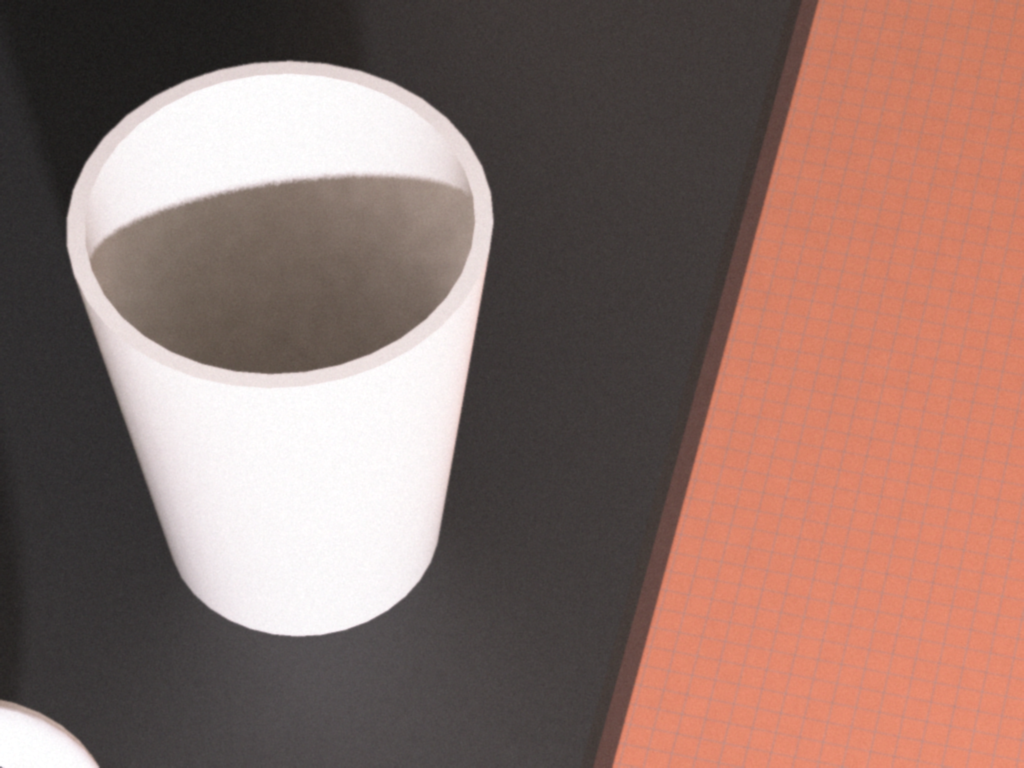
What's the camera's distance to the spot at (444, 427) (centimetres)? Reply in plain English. From the look of it, the spot at (444, 427) is 73.4cm from the camera.
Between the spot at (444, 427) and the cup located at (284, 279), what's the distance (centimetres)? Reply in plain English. The vector from the spot at (444, 427) to the cup located at (284, 279) has a length of 5.3cm.
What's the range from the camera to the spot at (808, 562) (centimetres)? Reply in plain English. The spot at (808, 562) sits 158.9cm from the camera.
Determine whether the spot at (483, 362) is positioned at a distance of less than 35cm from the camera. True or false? false
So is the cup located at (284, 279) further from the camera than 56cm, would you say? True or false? true
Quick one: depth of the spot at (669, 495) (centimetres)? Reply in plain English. In this image, the depth of the spot at (669, 495) is roughly 79.3cm.
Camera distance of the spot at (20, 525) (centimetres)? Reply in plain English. From where the picture was taken, the spot at (20, 525) is about 78.4cm away.
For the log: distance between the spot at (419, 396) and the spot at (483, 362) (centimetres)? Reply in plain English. Measured in 3D, the distance from the spot at (419, 396) to the spot at (483, 362) is 9.4cm.
